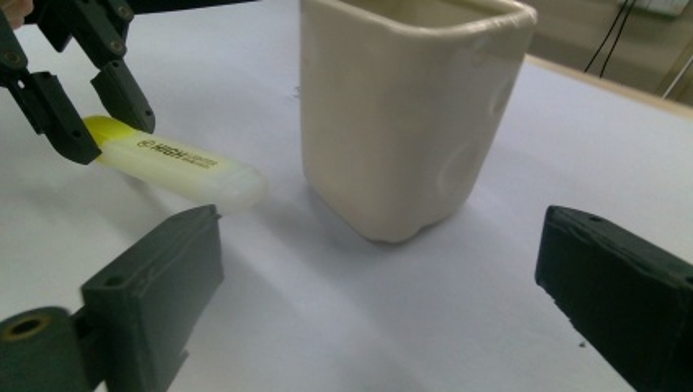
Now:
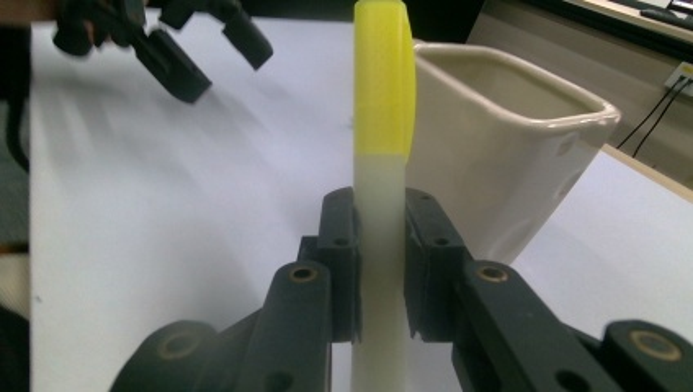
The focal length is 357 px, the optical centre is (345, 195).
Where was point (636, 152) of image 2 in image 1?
[602, 74]
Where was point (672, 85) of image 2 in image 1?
[624, 2]
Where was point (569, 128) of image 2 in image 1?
[477, 33]
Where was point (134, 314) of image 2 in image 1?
hidden
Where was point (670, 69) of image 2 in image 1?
out of view
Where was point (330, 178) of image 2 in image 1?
[281, 150]
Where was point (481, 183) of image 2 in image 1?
[402, 110]
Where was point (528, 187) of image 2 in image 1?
[454, 105]
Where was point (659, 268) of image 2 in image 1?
[620, 172]
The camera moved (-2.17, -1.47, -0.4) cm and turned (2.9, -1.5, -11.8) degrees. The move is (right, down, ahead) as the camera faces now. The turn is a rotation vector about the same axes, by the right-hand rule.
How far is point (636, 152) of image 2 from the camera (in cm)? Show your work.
Same point in image 1: (602, 74)
Lens distortion: small
With the camera's turn undone = (602, 74) rotated by (-2.9, 1.5, 11.8) degrees = (631, 148)
Disparity in x = 631 - 636 = -5 px, too small to triangulate
Depth ≈ 122.0 cm
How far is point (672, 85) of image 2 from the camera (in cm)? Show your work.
Same point in image 1: (624, 2)
Lens distortion: small
With the camera's turn undone = (624, 2) rotated by (-2.9, 1.5, 11.8) degrees = (665, 82)
Disparity in x = 665 - 672 = -7 px, too small to triangulate
Depth ≈ 110.5 cm
